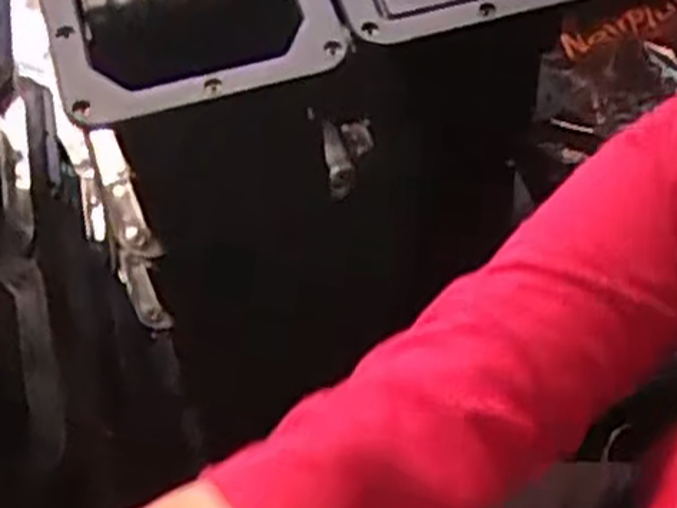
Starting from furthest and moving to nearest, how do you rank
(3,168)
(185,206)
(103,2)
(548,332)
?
(185,206) → (3,168) → (103,2) → (548,332)

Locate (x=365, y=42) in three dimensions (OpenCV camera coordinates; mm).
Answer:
(16, -112, 506)

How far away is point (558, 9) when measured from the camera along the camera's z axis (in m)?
0.528

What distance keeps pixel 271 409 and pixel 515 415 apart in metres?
0.599

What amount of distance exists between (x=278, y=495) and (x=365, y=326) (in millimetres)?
554

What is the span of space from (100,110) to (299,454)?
0.845 ft

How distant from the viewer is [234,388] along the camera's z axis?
2.884ft

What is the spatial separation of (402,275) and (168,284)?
0.628 ft

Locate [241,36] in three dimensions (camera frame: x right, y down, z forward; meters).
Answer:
(-0.052, -0.119, 0.536)

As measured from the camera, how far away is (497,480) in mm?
317

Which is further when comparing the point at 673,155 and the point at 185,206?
the point at 185,206

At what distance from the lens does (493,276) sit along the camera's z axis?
35.5 centimetres

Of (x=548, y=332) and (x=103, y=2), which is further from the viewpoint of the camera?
(x=103, y=2)

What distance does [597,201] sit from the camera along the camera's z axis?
1.221ft

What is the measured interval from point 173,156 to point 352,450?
413 millimetres

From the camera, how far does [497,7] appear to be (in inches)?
19.91

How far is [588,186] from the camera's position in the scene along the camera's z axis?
15.00 inches

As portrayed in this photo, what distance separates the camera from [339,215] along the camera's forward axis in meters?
0.715

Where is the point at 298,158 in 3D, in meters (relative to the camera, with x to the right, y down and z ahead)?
(-0.025, -0.064, 0.641)

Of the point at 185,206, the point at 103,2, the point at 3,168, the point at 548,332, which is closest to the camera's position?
the point at 548,332

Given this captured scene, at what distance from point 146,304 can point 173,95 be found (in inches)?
9.15

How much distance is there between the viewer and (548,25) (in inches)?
21.19

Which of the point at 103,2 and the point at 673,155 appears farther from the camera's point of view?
the point at 103,2
